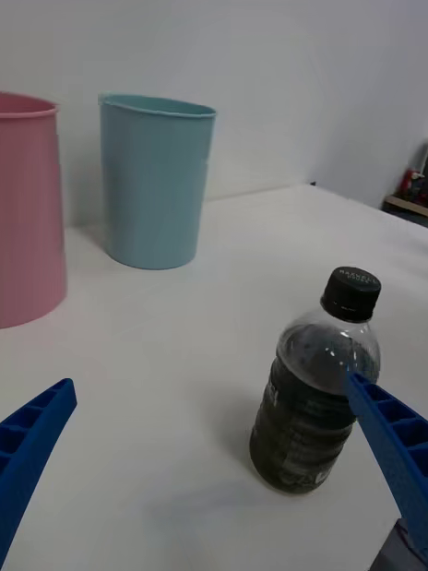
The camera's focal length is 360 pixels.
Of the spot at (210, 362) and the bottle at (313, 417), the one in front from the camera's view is the bottle at (313, 417).
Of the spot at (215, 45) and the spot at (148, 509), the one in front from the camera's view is the spot at (148, 509).
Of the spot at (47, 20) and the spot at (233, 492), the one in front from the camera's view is the spot at (233, 492).
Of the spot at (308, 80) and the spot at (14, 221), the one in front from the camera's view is the spot at (14, 221).
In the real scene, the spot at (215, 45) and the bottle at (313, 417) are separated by 658 millimetres, point to point.
